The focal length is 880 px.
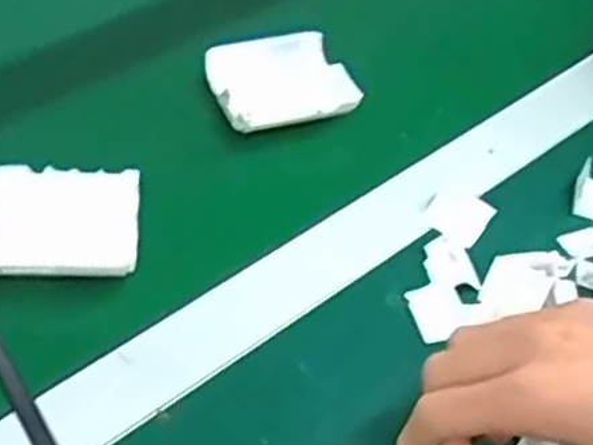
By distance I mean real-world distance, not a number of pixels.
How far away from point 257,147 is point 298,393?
20.1 centimetres

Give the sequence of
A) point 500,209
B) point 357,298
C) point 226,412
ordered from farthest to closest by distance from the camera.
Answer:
point 500,209, point 357,298, point 226,412

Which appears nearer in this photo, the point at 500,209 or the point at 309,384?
the point at 309,384

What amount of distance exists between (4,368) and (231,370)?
209 mm

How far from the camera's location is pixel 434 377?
14.98 inches

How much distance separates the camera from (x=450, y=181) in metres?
0.534

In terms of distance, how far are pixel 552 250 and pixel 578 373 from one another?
18.3 centimetres

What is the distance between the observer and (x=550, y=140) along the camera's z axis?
22.53 inches

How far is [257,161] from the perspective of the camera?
22.69 inches

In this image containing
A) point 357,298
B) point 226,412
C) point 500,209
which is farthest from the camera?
point 500,209

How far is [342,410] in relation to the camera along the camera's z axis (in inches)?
16.80

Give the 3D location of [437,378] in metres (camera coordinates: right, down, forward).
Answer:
(0.059, 0.067, 0.379)

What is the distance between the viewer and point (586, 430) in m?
0.334

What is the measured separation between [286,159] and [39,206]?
0.617ft

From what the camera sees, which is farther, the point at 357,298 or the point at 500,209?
the point at 500,209

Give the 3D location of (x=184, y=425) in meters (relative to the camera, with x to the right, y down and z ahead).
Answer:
(-0.053, 0.096, 0.408)

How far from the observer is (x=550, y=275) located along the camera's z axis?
0.473 meters

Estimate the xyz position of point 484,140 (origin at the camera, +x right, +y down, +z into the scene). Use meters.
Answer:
(0.114, -0.050, 0.559)

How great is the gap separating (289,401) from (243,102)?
19.1cm

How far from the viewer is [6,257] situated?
43.1cm

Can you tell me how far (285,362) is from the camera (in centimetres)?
43.8

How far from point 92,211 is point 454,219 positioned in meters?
0.205
